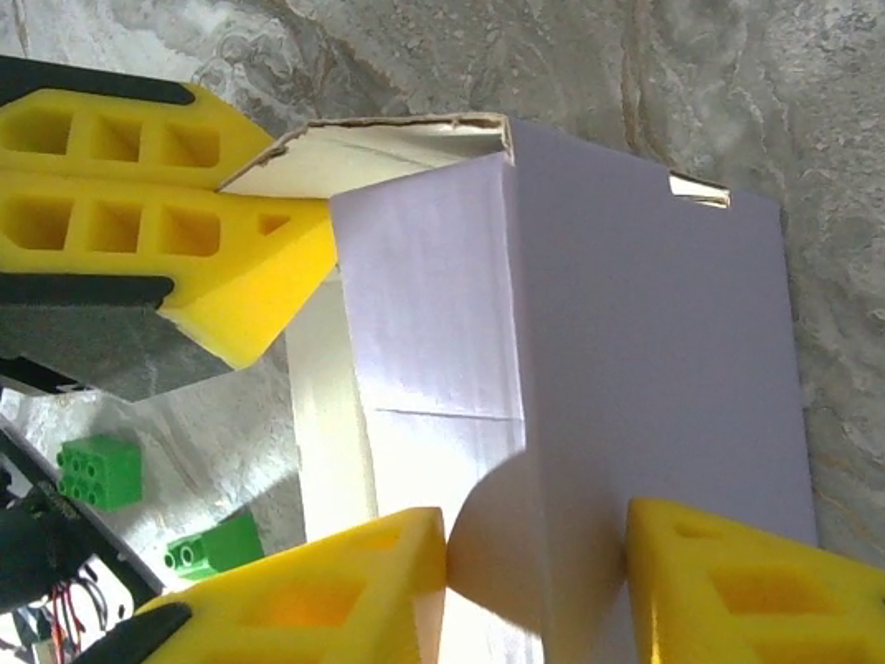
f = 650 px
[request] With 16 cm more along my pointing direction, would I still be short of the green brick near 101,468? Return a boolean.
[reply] True
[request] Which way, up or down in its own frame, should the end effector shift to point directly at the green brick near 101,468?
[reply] Down
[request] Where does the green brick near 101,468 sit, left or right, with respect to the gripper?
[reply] Left!
